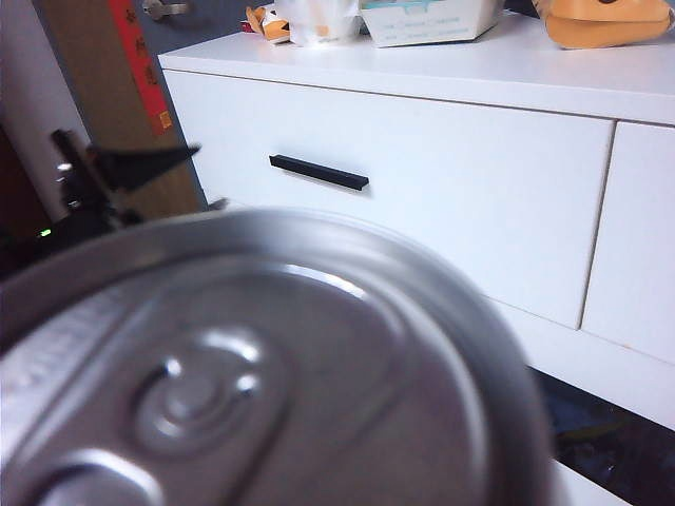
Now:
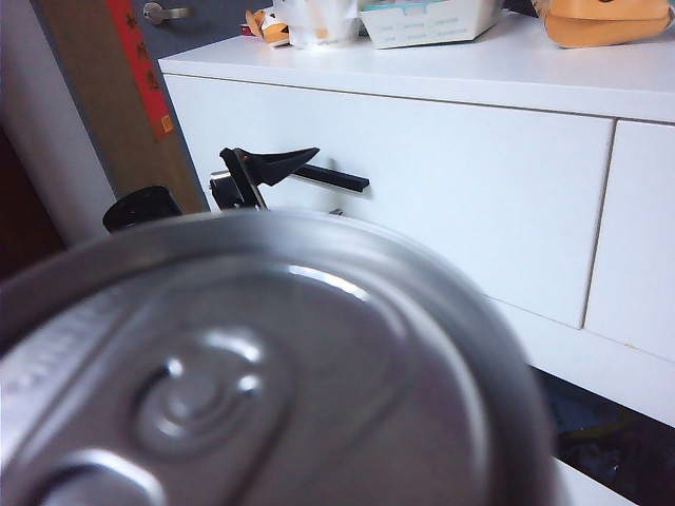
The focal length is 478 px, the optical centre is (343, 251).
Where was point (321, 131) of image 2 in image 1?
[320, 129]
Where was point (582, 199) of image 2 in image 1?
[581, 200]
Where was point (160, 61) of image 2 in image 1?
[160, 57]
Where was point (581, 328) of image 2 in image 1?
[578, 328]
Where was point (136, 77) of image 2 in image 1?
[135, 72]
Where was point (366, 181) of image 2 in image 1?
[365, 180]
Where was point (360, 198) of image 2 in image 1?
[359, 197]
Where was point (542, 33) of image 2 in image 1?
[543, 33]
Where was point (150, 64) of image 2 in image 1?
[149, 60]
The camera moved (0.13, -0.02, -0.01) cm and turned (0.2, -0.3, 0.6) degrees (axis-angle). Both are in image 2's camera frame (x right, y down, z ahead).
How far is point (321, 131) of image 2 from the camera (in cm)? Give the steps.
In image 1: (320, 129)
Lens distortion: small
With the camera's turn undone = (320, 129) rotated by (-0.2, 0.3, -0.6) degrees = (321, 131)
Parallax in x = 321 − 321 = 0 px, too small to triangulate
Depth ≈ 52.2 cm
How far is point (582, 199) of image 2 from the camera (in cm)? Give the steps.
In image 1: (581, 200)
Lens distortion: small
With the camera's turn undone = (581, 200) rotated by (-0.2, 0.3, -0.6) degrees = (584, 199)
Parallax in x = 584 − 582 = 2 px, too small to triangulate
Depth ≈ 36.0 cm
